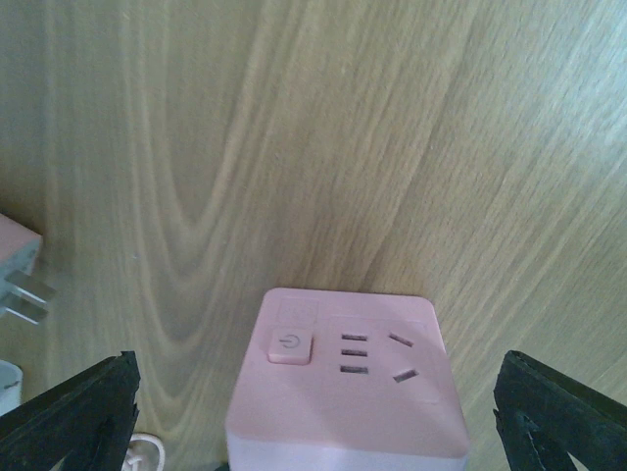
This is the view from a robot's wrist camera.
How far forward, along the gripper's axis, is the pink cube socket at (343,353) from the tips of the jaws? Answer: 16 millimeters more.
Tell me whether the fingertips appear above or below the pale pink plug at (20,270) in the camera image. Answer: The fingertips appear below the pale pink plug at (20,270) in the camera image.
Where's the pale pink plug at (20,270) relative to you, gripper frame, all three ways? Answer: 107 millimeters left, 2 millimeters up and 49 millimeters forward to reach the pale pink plug at (20,270).
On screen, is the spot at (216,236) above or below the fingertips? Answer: In the 2D image, the spot at (216,236) is above the fingertips.
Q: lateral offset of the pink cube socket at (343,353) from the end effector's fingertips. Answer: Maybe 8 millimeters right.
